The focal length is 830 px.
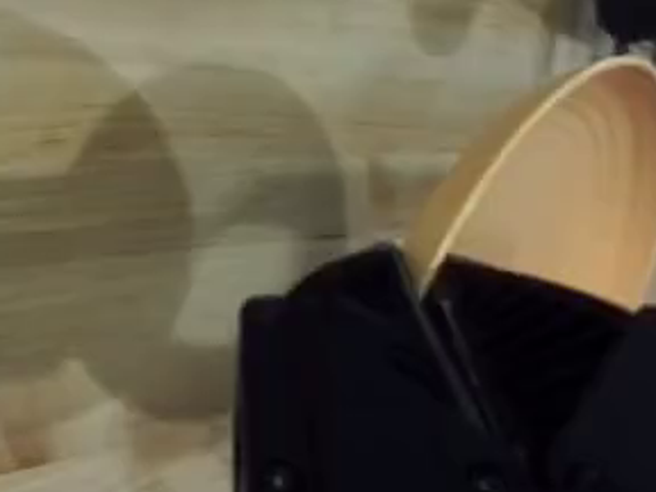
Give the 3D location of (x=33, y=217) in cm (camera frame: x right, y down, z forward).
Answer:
(-13.2, -1.2, 35.9)

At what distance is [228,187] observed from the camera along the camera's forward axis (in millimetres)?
431

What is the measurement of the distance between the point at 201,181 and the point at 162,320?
0.073 m

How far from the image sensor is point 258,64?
0.440 metres

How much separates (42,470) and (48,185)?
0.129 metres

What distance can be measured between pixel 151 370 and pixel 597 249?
224mm

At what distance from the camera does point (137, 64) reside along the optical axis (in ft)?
1.282

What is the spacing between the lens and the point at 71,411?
377 millimetres

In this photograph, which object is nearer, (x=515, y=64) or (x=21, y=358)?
(x=21, y=358)

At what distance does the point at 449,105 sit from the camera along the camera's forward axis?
0.545 meters

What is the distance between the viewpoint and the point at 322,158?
1.553 feet

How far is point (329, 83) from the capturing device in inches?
18.69

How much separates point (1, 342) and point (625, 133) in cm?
26.1

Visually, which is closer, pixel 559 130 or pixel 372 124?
pixel 559 130

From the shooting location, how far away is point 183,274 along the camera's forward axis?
414 millimetres

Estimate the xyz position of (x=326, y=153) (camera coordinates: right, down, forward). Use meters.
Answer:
(-0.001, -0.053, 0.476)

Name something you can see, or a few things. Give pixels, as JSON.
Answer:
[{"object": "plate", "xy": [552, 201]}]

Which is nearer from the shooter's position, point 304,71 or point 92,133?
point 92,133
